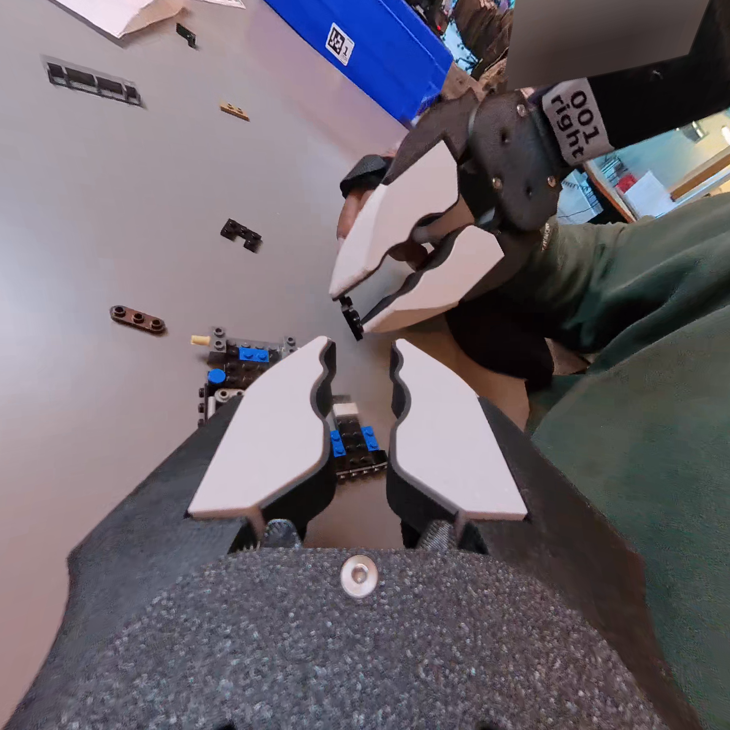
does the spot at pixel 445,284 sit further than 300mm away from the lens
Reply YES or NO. NO
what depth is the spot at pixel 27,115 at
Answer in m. approx. 0.175m
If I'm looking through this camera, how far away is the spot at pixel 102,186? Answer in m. approx. 0.181m
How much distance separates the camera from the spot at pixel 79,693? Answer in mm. approx. 37mm
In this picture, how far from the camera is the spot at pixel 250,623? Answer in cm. approx. 4.3cm
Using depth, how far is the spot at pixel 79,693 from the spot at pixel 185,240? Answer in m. approx. 0.213m
